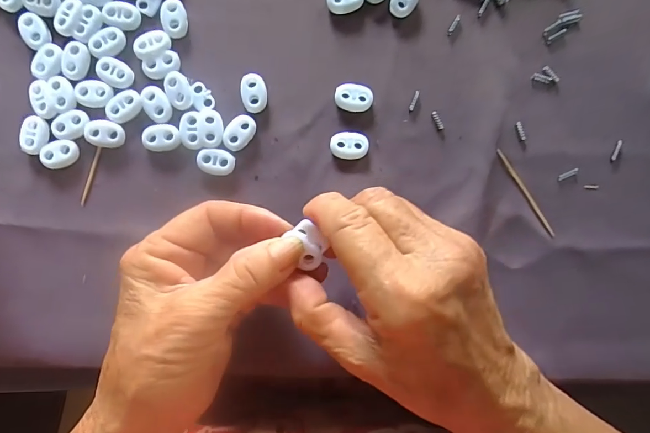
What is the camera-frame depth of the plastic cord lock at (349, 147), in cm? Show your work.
Edge pixels: (329, 145), (369, 145)
Physical size parallel to the image plane ≈ 2.4 cm
Size in the image = 369 − 329 = 40 px
Focal length ≈ 400 px
Depth = focal length × physical size ÷ size in the image = 400 × 2.4 ÷ 40 = 24.0 cm
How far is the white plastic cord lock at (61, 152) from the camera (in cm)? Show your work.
Edge pixels: (38, 154), (79, 154)
Physical size parallel to the image plane ≈ 2.5 cm
Size in the image = 79 − 38 = 41 px
Depth = focal length × physical size ÷ size in the image = 400 × 2.5 ÷ 41 = 24.4 cm
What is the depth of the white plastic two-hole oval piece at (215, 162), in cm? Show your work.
Edge pixels: (196, 162), (235, 162)
Physical size parallel to the image plane ≈ 2.4 cm
Size in the image = 235 − 196 = 39 px
Depth = focal length × physical size ÷ size in the image = 400 × 2.4 ÷ 39 = 24.6 cm
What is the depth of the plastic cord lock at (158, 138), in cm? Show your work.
Edge pixels: (141, 138), (181, 138)
Physical size parallel to the image plane ≈ 2.4 cm
Size in the image = 181 − 141 = 40 px
Depth = focal length × physical size ÷ size in the image = 400 × 2.4 ÷ 40 = 24.0 cm
